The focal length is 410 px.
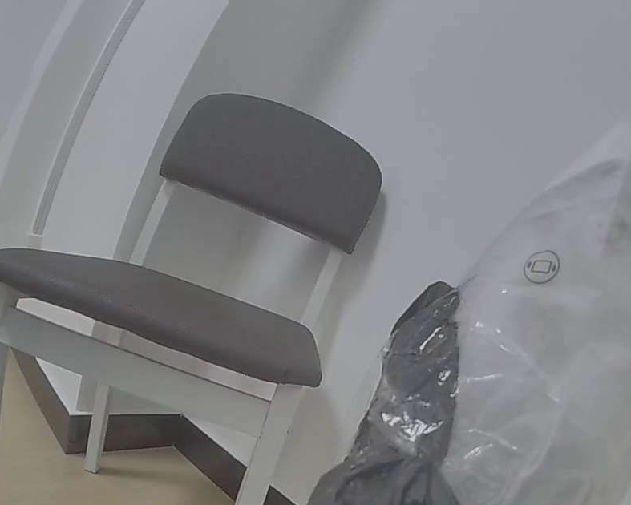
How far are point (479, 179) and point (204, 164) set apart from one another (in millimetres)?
482

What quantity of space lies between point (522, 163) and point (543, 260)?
0.674 m

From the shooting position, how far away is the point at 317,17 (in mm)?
1029

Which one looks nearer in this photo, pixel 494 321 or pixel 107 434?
pixel 494 321

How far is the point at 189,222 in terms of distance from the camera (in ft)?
2.923

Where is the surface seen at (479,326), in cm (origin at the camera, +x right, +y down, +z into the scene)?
(3.4, 1.4, 8.1)

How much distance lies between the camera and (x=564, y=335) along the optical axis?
72 millimetres

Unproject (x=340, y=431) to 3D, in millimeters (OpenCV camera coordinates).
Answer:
(40, 328, 725)

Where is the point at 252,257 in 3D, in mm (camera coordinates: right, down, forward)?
(-145, 9, 985)

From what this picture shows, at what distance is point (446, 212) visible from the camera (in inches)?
28.54

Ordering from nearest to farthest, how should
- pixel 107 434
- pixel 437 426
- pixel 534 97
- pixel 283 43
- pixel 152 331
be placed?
pixel 437 426
pixel 152 331
pixel 534 97
pixel 107 434
pixel 283 43

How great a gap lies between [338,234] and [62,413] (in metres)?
0.711

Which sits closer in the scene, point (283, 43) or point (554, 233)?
point (554, 233)

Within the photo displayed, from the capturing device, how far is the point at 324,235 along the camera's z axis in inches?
30.48

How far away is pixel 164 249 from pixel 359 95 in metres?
0.524

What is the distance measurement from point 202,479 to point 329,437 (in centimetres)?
37.5

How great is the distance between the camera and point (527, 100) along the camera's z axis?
0.696 meters

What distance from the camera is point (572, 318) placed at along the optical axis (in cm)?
7.2

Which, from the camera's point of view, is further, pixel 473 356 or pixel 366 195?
pixel 366 195

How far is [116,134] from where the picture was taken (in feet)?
3.288

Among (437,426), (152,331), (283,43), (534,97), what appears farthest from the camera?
(283,43)

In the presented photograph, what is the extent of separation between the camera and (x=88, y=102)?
4.243ft

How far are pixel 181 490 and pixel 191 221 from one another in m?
0.574
